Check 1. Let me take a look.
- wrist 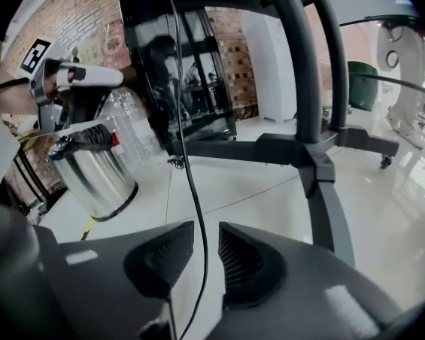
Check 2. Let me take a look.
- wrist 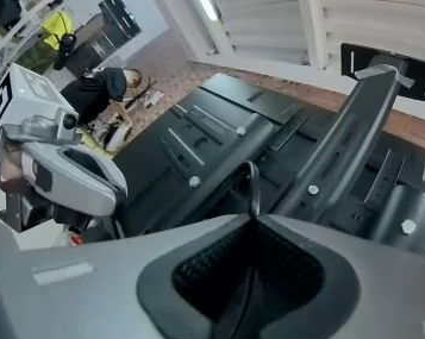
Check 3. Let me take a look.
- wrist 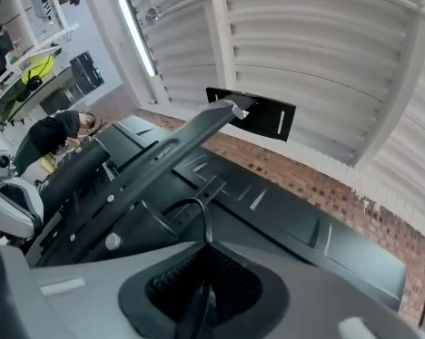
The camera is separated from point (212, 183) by 24.3 cm.
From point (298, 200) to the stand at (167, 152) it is 26.7 cm.
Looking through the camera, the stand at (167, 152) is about 20.9 cm away.
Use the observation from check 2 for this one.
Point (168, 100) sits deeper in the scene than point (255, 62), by 46.4 cm.
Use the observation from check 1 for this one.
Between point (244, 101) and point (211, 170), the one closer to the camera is point (211, 170).
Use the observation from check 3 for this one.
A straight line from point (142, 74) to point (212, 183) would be 301.4 cm long.
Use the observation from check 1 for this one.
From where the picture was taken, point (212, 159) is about 47.6 cm away.
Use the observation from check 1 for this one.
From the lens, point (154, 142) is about 59.7 cm away.
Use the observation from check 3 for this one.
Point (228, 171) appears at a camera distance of 31.5 cm.
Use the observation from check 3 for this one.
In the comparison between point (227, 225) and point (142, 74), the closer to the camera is point (227, 225).
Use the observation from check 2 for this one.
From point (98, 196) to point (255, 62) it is 219.9 cm.
